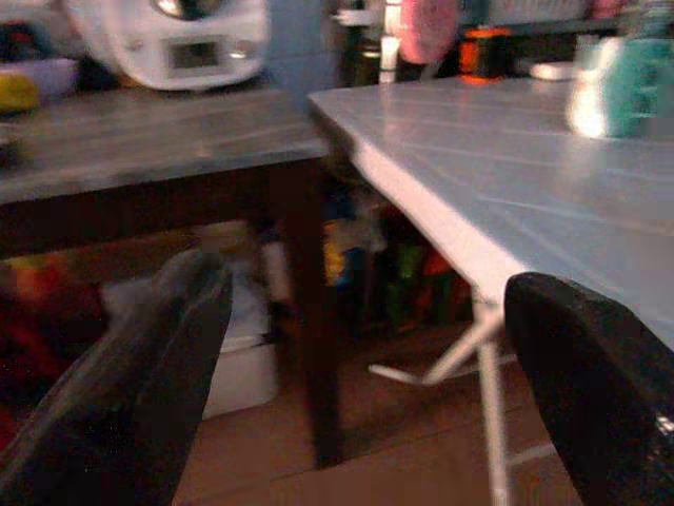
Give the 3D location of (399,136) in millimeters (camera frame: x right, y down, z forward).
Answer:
(69, -136, 501)

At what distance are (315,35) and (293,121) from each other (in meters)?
0.54

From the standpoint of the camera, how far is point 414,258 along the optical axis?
100.1 centimetres

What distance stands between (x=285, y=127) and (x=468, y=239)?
33.5 centimetres

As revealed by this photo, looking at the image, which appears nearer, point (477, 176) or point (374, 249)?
point (477, 176)

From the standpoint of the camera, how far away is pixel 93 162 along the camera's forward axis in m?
0.48

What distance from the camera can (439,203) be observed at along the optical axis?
0.34 meters

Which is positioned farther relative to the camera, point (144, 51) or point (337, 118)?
point (144, 51)

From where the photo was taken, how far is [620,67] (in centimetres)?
40.2

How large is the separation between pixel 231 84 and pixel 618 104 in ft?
2.19

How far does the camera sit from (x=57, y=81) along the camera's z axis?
81.6 centimetres

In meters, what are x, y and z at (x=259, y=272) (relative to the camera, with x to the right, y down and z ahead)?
(-0.193, 0.048, 1.023)

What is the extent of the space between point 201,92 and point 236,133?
12.53 inches

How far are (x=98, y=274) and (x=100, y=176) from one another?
64.6cm

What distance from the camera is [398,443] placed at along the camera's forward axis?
3.019ft

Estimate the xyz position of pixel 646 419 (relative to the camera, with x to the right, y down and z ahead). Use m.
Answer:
(0.042, 0.023, 0.059)

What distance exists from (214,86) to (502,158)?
0.57 metres

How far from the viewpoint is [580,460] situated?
0.07 m

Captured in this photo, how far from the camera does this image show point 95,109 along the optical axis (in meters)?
0.74

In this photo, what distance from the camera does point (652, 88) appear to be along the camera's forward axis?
0.41 metres

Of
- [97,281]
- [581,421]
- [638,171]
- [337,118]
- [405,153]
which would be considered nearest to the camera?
[581,421]

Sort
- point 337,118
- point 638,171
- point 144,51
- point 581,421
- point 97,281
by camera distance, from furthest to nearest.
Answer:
point 97,281, point 144,51, point 337,118, point 638,171, point 581,421

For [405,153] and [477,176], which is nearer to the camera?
[477,176]
